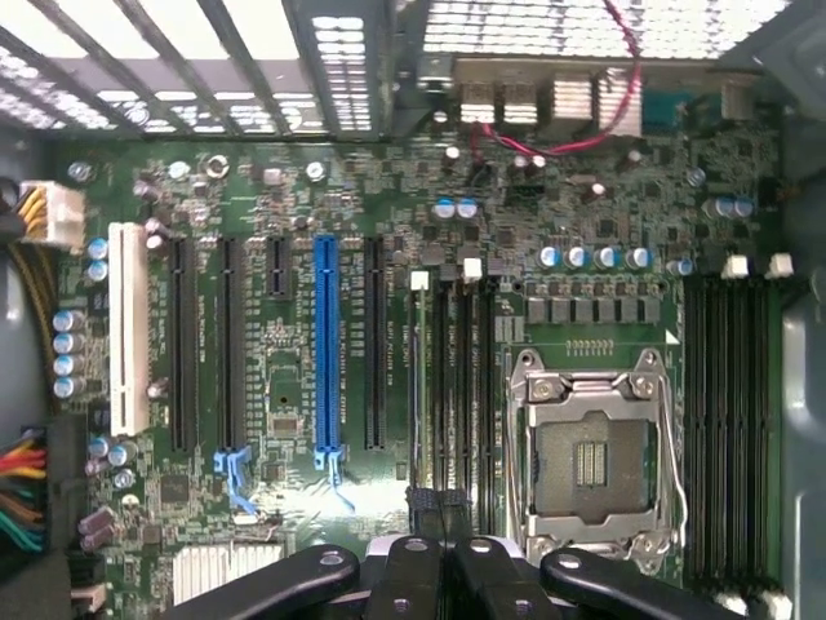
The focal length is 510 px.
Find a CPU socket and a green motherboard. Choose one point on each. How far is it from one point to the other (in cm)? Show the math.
CPU socket: at (593, 454), depth ~ 22.8 cm
Green motherboard: at (298, 386), depth ~ 22.4 cm
Gap in the image plane ~ 13.5 cm
Depth gap = 22.8 - 22.4 = 0.4 cm
Total distance = sqrt(gap in the image plane**2 + depth gap**2) = sqrt(13.5**2 + 0.4**2) = 13.5 cm
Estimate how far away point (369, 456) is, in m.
0.225
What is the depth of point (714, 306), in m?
0.228
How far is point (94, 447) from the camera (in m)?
0.211
